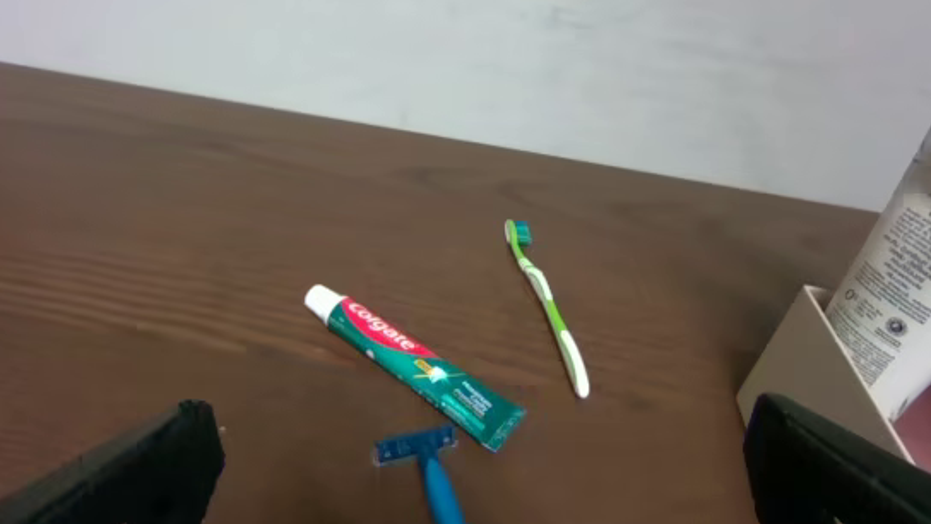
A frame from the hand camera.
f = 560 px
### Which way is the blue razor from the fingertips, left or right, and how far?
Should be 0.024 m to the left.

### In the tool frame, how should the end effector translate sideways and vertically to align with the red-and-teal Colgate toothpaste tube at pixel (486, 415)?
Shift 0.009 m to the right and 0.144 m down.

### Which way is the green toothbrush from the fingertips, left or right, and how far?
Should be 0.038 m to the right.

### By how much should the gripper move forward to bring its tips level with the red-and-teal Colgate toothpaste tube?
Roughly 0.149 m.

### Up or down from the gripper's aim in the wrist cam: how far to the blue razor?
0.149 m down in the wrist view.

